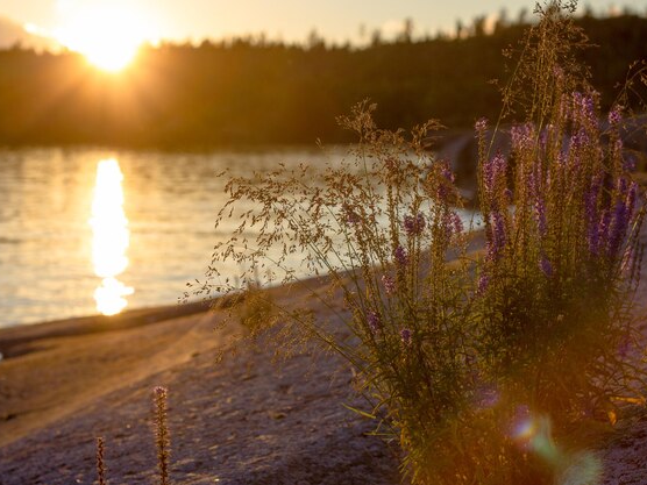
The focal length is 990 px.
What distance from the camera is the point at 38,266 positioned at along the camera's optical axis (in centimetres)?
2724

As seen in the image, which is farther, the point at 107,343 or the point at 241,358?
the point at 107,343

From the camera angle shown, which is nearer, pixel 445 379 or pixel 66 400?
pixel 445 379

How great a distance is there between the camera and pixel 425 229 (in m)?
5.30

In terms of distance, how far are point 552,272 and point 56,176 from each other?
59656mm

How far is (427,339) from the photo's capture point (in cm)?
498

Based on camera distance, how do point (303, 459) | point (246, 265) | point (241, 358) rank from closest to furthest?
point (303, 459)
point (241, 358)
point (246, 265)

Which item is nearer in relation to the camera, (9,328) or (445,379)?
(445,379)

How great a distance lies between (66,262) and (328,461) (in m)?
23.5

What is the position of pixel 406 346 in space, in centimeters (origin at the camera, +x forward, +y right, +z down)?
(493, 42, 52)

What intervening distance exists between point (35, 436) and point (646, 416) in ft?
20.2

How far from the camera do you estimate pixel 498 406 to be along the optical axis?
16.4ft

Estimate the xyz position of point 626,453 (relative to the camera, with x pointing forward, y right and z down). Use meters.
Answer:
(5.00, 1.53, 1.06)

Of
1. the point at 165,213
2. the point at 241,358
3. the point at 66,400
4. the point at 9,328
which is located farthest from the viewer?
the point at 165,213

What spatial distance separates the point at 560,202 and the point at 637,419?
129 centimetres

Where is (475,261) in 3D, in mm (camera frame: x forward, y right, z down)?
(5326, 819, 100)

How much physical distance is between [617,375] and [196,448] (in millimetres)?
3024

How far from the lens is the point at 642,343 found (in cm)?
767

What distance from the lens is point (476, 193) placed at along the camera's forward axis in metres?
5.55

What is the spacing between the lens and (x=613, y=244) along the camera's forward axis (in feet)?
17.3

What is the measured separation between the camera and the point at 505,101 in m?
5.08

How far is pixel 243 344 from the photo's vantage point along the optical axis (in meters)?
11.2

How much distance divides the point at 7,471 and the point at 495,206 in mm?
4933
